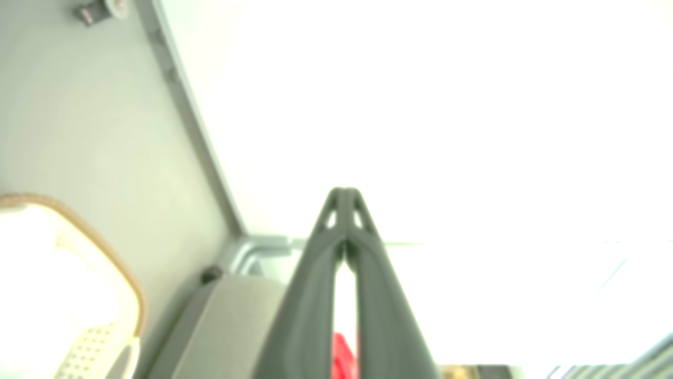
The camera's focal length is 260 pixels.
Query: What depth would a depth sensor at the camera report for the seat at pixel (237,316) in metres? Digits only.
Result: 0.688
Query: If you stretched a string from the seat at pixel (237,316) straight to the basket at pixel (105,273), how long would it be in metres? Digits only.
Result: 0.379
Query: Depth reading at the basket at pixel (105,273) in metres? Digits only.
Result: 0.378
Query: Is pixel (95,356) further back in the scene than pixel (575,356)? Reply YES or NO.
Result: NO
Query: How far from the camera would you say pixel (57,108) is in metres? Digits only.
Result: 0.432
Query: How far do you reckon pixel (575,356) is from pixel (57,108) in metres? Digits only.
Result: 1.984
